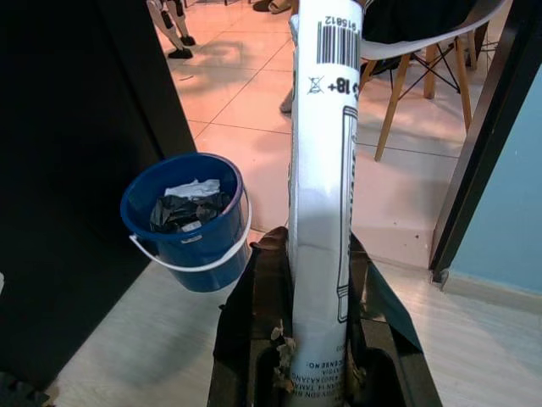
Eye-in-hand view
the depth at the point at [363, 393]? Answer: 67 millimetres.
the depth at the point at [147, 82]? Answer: 875 millimetres.
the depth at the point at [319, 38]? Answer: 65 millimetres.
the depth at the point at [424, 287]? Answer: 867 millimetres.
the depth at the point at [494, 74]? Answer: 567 millimetres.
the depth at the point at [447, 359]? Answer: 746 millimetres.
